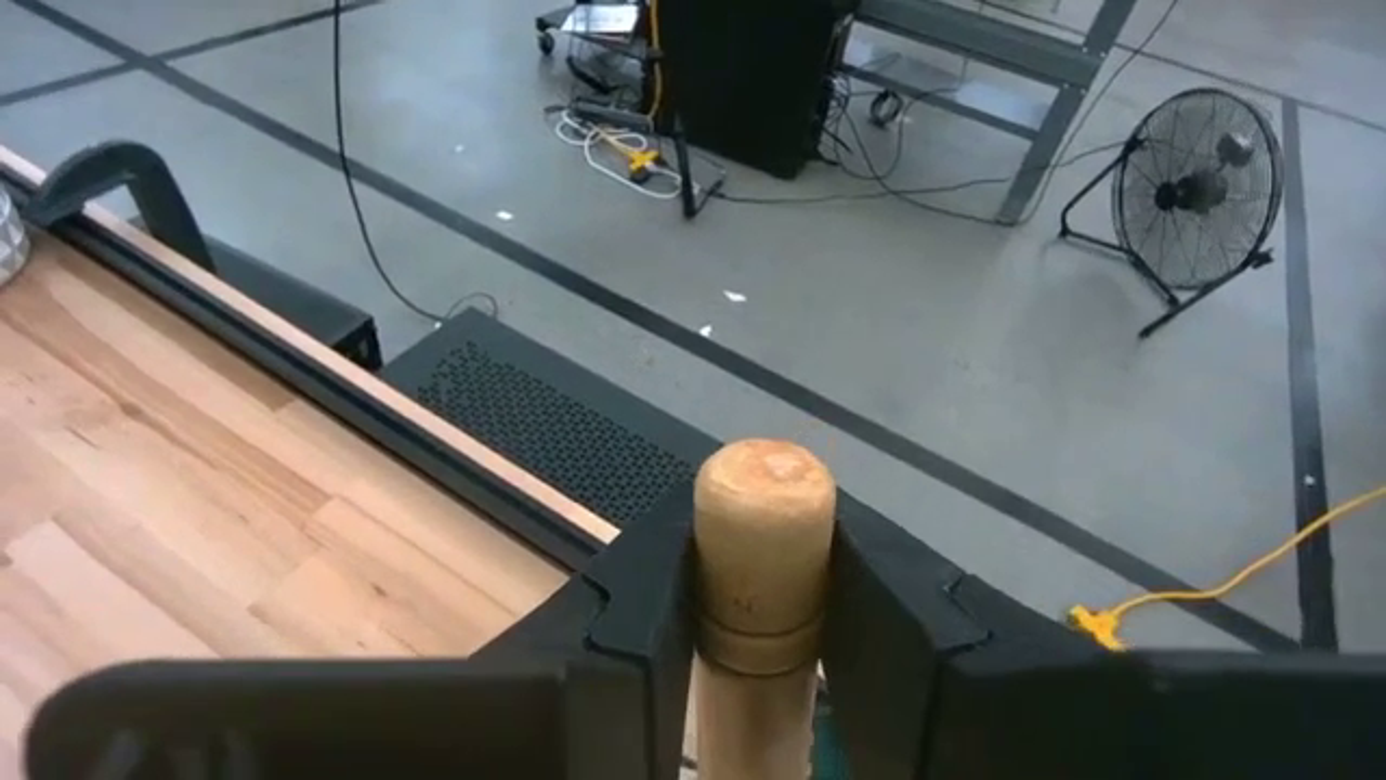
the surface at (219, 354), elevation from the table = 0.000 metres
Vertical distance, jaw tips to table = 0.268 metres
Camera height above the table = 0.358 metres
